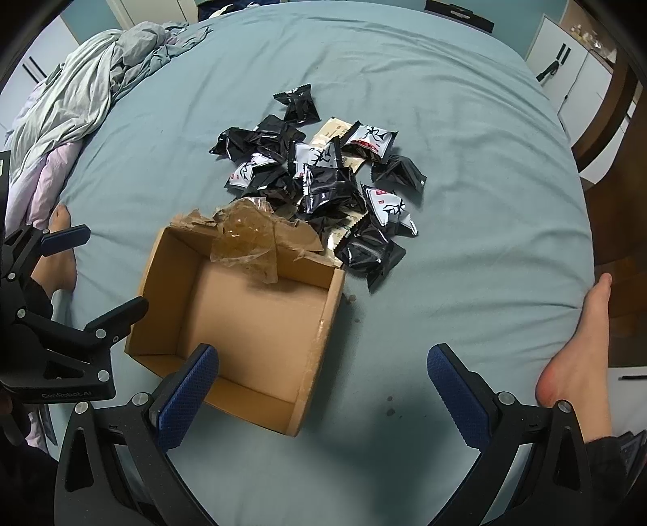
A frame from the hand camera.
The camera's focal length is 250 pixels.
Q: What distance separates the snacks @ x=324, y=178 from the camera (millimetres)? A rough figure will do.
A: ~245 mm
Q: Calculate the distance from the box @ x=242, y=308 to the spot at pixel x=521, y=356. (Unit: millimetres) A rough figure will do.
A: ~326 mm
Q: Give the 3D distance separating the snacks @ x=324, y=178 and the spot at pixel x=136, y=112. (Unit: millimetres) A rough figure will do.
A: ~529 mm
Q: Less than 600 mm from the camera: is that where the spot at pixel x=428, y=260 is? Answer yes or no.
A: yes
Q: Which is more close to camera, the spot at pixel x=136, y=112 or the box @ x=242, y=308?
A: the box @ x=242, y=308
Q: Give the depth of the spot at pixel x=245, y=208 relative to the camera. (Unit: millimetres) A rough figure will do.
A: ~181 mm
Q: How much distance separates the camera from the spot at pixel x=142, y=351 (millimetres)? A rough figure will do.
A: ~197 mm
